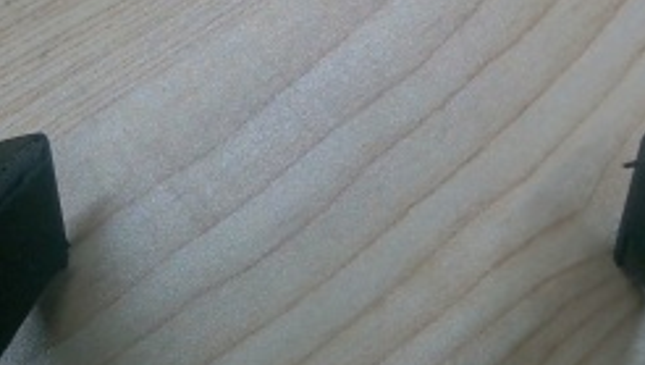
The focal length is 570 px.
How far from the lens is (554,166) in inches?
4.14

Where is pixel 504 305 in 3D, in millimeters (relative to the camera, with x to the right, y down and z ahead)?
(30, 20, 97)

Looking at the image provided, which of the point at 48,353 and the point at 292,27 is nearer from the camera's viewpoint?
the point at 48,353

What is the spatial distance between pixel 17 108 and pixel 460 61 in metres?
0.085

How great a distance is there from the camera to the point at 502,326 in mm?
95

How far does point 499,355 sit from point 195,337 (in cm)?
4.9

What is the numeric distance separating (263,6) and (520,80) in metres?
0.053

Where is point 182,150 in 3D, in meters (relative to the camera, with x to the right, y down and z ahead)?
(-0.026, -0.006, 0.103)

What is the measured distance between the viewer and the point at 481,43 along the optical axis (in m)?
0.113

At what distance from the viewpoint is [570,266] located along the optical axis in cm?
9.9

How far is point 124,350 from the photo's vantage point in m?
0.091

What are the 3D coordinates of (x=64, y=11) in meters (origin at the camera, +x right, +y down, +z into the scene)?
(-0.052, -0.034, 0.111)

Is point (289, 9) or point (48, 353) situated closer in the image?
point (48, 353)

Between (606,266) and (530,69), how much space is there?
1.54 inches

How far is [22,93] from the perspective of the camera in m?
0.105

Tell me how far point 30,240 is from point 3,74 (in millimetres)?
48

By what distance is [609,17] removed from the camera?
0.116 metres

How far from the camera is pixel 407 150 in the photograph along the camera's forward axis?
10.5 cm

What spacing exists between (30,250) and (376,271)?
54mm

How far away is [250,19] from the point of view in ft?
0.369

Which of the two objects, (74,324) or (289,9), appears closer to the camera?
(74,324)
